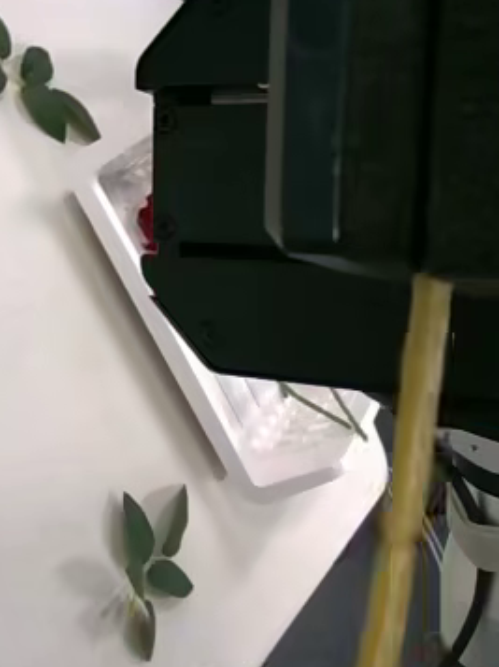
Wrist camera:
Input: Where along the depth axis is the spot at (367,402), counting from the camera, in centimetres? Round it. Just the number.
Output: 80
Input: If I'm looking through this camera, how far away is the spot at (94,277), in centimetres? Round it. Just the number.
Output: 66
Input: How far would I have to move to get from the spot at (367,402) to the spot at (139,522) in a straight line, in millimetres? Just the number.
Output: 305
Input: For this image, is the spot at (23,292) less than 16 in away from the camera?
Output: no
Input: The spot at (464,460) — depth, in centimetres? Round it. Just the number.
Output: 29
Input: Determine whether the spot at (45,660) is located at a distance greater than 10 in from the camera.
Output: yes
